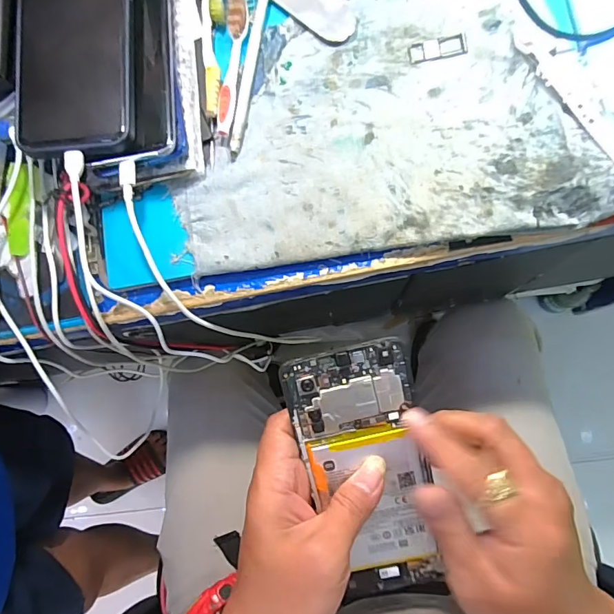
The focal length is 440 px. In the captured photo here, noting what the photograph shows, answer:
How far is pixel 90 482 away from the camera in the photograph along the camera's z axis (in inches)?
39.78

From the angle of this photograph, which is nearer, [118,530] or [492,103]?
[492,103]

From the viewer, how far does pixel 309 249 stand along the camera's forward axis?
1.036 feet

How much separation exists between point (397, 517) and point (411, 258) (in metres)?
0.173

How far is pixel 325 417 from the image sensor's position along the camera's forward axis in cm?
25.9

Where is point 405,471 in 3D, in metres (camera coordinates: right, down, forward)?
(0.059, 0.101, 0.268)

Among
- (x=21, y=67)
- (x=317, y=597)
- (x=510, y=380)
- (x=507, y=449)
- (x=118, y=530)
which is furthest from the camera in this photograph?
(x=118, y=530)

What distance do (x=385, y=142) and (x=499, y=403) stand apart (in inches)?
12.34

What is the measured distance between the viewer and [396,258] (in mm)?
321

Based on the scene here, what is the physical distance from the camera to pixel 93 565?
69.0 centimetres

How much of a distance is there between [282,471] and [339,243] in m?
0.157

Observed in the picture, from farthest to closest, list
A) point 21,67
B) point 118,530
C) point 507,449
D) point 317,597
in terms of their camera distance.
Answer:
1. point 118,530
2. point 21,67
3. point 507,449
4. point 317,597

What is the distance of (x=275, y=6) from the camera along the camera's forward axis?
34.8 cm

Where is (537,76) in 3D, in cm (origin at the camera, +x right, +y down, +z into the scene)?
(15.0, -15.1, 31.8)

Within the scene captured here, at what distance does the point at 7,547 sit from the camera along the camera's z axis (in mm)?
451

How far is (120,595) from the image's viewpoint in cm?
69.6

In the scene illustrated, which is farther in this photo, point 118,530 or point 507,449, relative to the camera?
point 118,530

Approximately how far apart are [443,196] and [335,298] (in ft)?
0.943

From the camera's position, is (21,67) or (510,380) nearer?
(21,67)

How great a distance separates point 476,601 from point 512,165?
10.45 inches

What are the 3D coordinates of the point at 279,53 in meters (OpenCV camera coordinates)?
(-0.022, -0.188, 0.345)

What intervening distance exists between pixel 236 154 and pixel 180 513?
0.400 metres

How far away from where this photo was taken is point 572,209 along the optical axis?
30.2 centimetres
